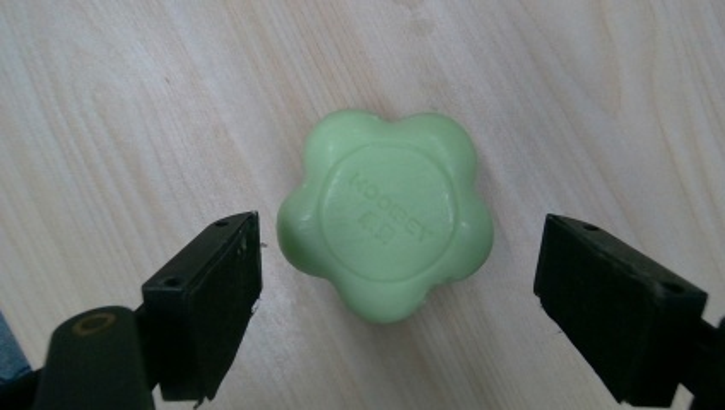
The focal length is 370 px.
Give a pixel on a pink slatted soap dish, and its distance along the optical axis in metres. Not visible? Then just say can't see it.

can't see it

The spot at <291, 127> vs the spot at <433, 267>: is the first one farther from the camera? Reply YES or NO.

YES

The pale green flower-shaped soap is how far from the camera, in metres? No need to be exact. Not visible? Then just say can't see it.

0.10 m

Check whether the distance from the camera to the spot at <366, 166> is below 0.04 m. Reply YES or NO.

NO

